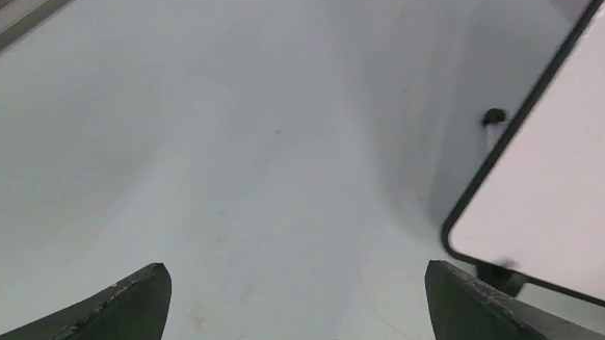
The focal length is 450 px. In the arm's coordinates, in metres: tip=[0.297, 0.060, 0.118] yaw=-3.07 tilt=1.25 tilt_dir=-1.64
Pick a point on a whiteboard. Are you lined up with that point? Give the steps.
Whiteboard: pixel (600, 202)
Where the gripper would land if lowered straight down: (222, 317)
Gap right in the picture ≈ 0.223 m
Gap up in the picture ≈ 0.073 m
Picture right, in the arm's axes = (cos(yaw), sin(yaw)) = (cos(-3.07), sin(-3.07)) = (-0.997, -0.072)
Picture up, in the arm's axes = (-sin(yaw), cos(yaw)) = (0.072, -0.997)
Move = gap right × picture right + gap up × picture up = 0.223 × (-0.997, -0.072) + 0.073 × (0.072, -0.997) = (-0.217, -0.089) m
New position = tip + move = (0.297, 0.060) + (-0.217, -0.089) = (0.080, -0.029) m
Distance to move = √((-0.217)² + (-0.089)²) = 0.235 m
Lined up (within 0.02 m)? 0.235 ≥ 0.02, so no
